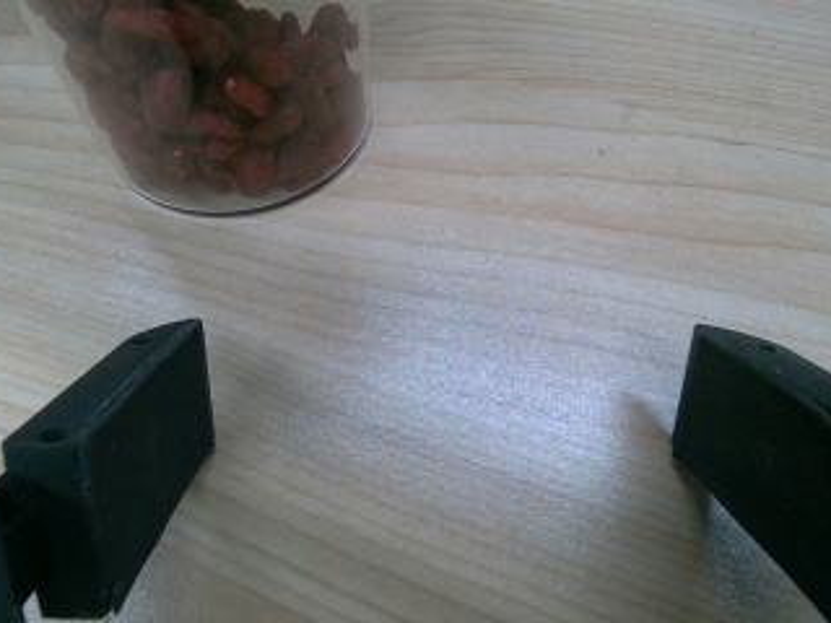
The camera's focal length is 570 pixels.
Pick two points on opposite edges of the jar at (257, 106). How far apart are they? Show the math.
True size: about 5.8 cm
Edge pixels: (79, 106), (367, 106)
Size in the image = 367 - 79 = 288 px
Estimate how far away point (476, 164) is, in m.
0.131
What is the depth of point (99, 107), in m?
0.104
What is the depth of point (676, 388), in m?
0.104
